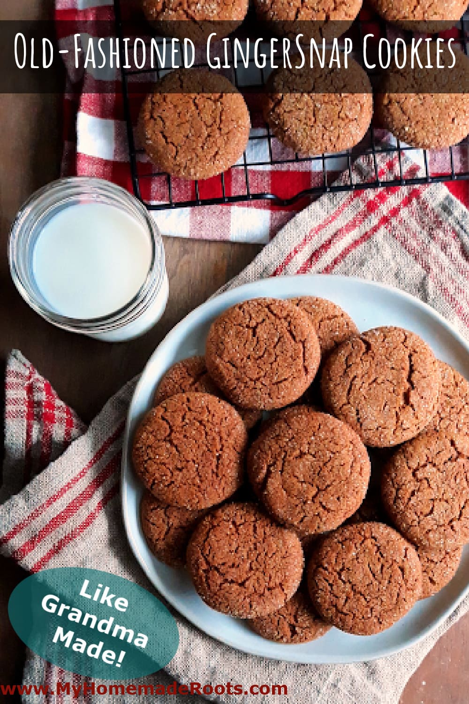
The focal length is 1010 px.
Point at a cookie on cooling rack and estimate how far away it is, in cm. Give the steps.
Pixel: (195, 125)
Opposite edges: (153, 91), (238, 158)
Size in pixels = √((238 - 153)² + (158 - 91)²) = 108 px
Actual size ≈ 5.7 cm
Depth = focal length × actual size / size in pixels = 1010 × 5.7 / 108 = 53.3 cm
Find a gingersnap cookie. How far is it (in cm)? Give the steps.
Pixel: (309, 471)
Opposite edges: (274, 420), (343, 522)
Size in pixels = √((343 - 274)² + (522 - 420)²) = 123 px
Actual size ≈ 5.9 cm
Depth = focal length × actual size / size in pixels = 1010 × 5.9 / 123 = 48.4 cm
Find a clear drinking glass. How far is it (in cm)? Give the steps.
Pixel: (31, 232)
Opposite edges: (32, 195), (150, 327)
Size in pixels = √((150 - 32)² + (327 - 195)²) = 177 px
Actual size ≈ 8.9 cm
Depth = focal length × actual size / size in pixels = 1010 × 8.9 / 177 = 50.8 cm
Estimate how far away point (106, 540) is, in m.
0.530
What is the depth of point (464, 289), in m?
0.565
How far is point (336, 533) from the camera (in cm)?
50.7
